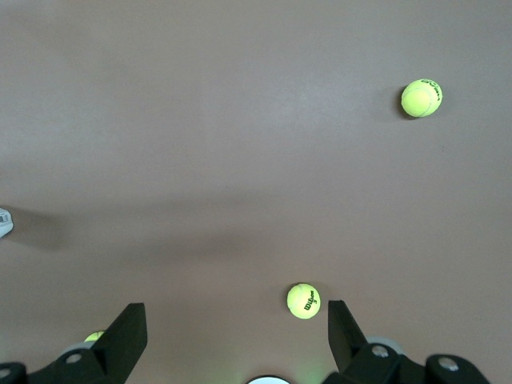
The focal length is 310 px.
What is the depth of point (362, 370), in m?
0.098
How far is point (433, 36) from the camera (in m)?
0.577
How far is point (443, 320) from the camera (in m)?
0.674
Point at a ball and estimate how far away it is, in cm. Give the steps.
Position in the image: (422, 96)
Edges: (422, 79), (422, 116)
Apparent size = 116 - 79 = 37 px
Real size ~ 6.4 cm
Distance = focal length * real size / apparent size = 310 * 6.4 / 37 = 53.6 cm
